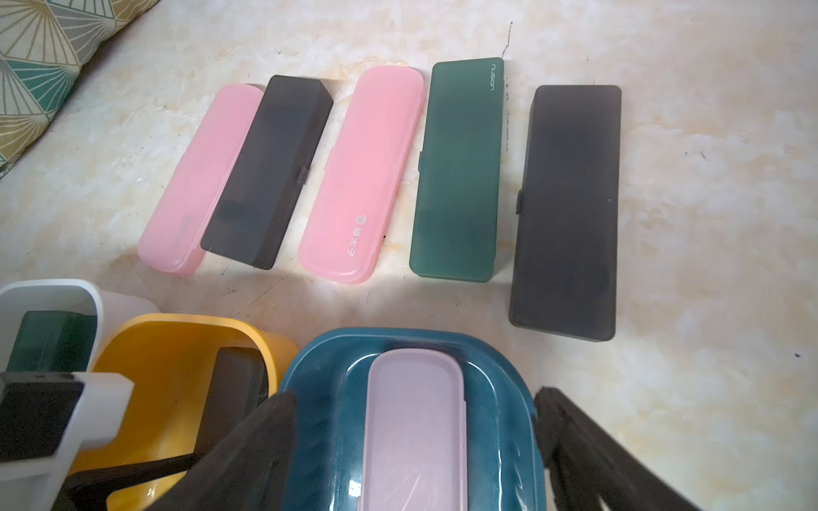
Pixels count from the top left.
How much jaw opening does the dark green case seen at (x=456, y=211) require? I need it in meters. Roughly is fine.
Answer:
0.07
